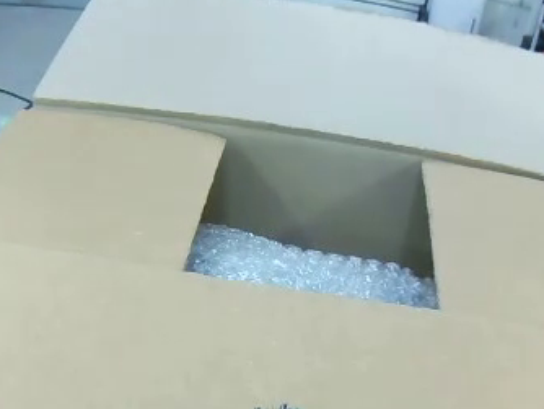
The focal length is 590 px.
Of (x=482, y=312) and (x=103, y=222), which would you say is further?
(x=103, y=222)

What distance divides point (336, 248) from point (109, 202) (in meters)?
0.157

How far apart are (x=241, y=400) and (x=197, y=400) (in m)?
0.013

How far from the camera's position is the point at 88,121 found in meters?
0.320

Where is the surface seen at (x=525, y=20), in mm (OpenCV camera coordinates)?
(1722, -1300, 3677)

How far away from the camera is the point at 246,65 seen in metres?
0.342

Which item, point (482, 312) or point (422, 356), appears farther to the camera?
point (482, 312)

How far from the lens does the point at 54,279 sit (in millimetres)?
207

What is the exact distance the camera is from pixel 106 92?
0.328 metres

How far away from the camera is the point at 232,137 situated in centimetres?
33.0

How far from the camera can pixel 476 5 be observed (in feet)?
11.133

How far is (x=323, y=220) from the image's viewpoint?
0.353 m

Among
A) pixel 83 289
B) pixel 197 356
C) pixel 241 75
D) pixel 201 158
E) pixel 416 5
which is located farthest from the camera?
pixel 416 5

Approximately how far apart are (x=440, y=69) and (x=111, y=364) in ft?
0.893

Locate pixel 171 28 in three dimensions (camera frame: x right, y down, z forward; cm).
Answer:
(-6.3, -11.3, 36.3)

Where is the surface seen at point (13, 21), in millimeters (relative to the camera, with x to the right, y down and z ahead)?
(-1546, -1151, 3256)

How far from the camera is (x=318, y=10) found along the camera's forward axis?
1.268 ft

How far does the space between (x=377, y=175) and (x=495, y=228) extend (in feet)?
0.277

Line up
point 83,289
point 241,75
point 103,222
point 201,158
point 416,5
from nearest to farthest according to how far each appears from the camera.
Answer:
point 83,289 → point 103,222 → point 201,158 → point 241,75 → point 416,5

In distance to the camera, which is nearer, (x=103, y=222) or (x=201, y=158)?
(x=103, y=222)

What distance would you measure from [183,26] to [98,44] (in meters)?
0.055

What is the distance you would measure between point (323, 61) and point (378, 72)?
1.32 inches

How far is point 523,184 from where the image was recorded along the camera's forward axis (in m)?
0.312
